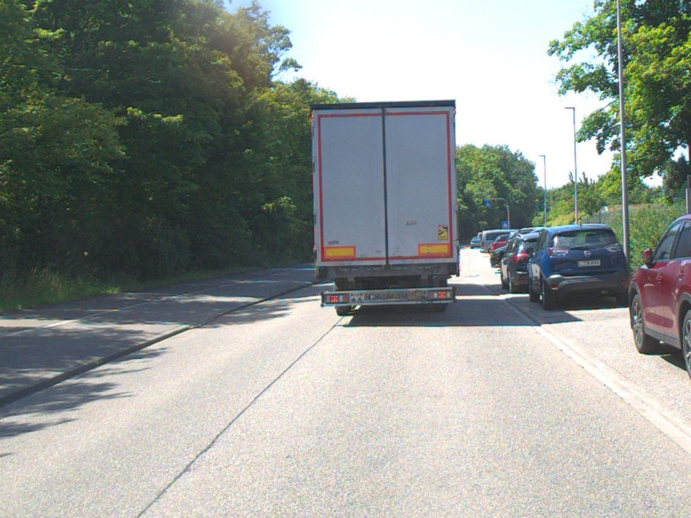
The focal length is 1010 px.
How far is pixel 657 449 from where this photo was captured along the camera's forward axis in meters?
7.14

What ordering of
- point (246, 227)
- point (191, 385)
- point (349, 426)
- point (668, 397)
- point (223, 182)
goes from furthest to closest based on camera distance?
1. point (246, 227)
2. point (223, 182)
3. point (191, 385)
4. point (668, 397)
5. point (349, 426)

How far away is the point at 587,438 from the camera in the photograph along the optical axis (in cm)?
747

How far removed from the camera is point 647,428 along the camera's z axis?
25.6 feet

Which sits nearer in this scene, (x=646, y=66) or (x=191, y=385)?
(x=191, y=385)

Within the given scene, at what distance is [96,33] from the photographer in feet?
124

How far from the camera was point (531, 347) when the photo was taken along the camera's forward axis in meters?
13.5

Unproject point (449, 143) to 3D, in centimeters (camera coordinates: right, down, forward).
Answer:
(175, -187, 1705)

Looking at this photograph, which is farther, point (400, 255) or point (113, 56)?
point (113, 56)

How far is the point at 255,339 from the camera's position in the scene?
17.0m

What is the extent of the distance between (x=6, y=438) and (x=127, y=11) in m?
26.2

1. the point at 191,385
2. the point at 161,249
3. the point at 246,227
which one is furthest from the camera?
the point at 246,227

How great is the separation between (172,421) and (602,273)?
39.4ft

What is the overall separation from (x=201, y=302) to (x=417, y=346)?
532 inches

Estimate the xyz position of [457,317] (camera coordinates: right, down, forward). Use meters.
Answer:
(2.05, 1.03, 18.50)

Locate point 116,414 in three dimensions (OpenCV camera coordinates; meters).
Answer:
(-2.14, 1.40, 9.79)

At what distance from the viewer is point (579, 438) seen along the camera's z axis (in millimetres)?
7532

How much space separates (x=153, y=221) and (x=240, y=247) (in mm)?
13973

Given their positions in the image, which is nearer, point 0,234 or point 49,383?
point 49,383

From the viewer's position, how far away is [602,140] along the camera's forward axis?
1463 inches

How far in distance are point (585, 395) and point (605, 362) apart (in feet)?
7.84

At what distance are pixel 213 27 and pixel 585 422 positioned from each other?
42.2 meters

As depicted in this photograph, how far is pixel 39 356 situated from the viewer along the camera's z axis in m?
14.9
